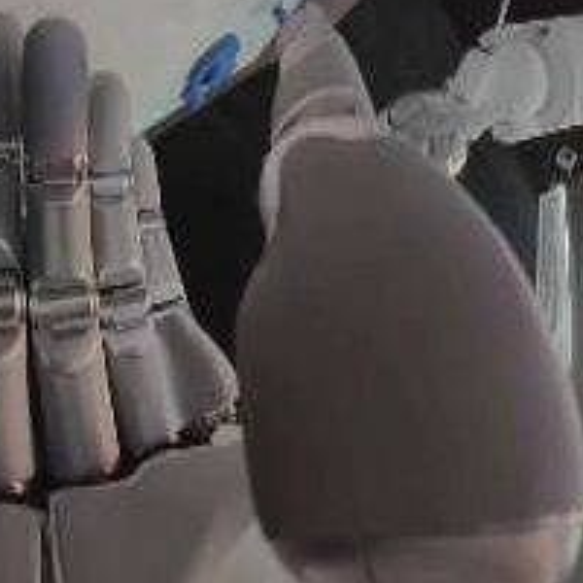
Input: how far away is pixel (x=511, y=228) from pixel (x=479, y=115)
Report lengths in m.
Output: That's roughly 2.405 metres.
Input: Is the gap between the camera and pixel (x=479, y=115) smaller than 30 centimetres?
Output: nope
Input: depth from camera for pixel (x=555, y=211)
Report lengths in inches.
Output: 111.2 inches.
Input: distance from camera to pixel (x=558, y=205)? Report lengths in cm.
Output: Pixel (x=558, y=205) sits about 282.4 centimetres away.
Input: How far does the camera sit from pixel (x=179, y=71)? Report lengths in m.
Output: Around 0.310 metres.
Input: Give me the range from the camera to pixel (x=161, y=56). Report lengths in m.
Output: It's roughly 0.261 metres from the lens.
